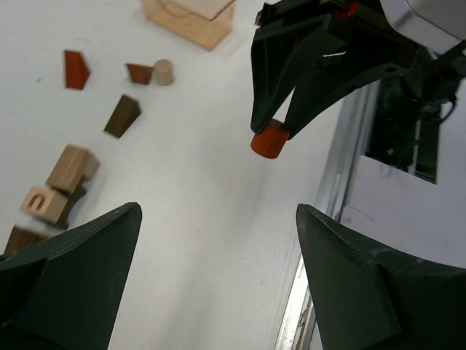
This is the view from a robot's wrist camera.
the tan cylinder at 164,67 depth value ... 45.6 cm
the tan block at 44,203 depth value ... 31.7 cm
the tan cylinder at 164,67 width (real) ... 2.9 cm
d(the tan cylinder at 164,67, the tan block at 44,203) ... 26.8 cm
